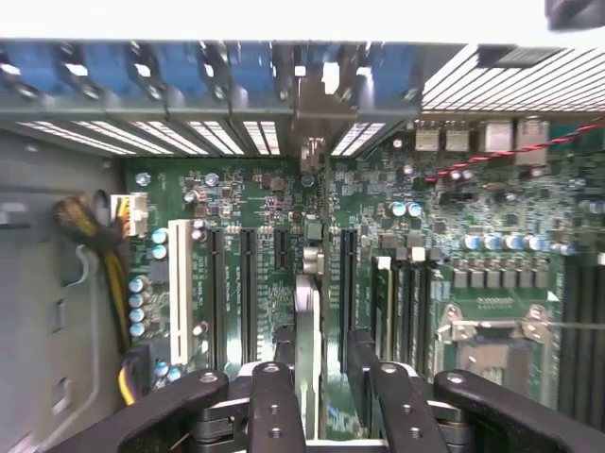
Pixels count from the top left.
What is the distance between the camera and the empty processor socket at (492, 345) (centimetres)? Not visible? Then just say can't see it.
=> 23.7 centimetres.
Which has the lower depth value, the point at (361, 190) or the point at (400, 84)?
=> The point at (400, 84).
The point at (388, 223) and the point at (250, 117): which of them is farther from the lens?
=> The point at (388, 223).
